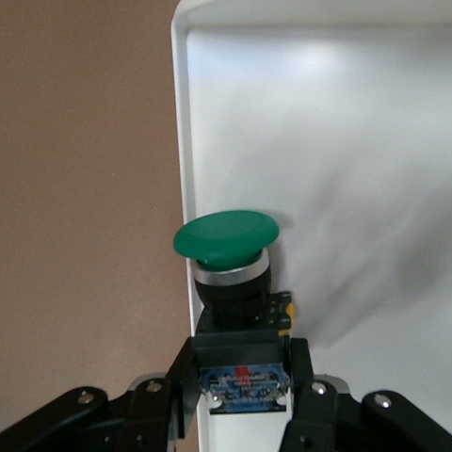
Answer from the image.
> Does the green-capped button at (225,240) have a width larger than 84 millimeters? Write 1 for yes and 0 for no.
0
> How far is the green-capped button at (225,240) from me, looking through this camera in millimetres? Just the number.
124
